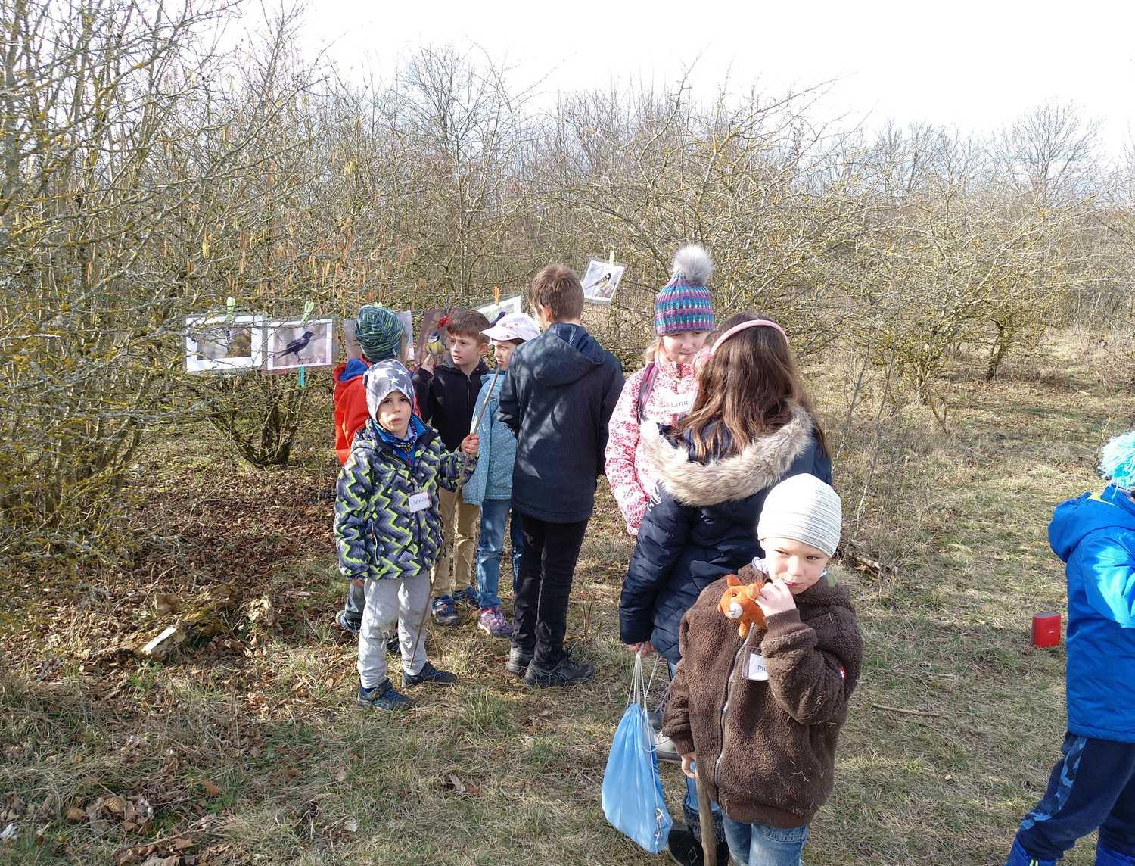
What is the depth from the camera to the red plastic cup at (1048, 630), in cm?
398.6
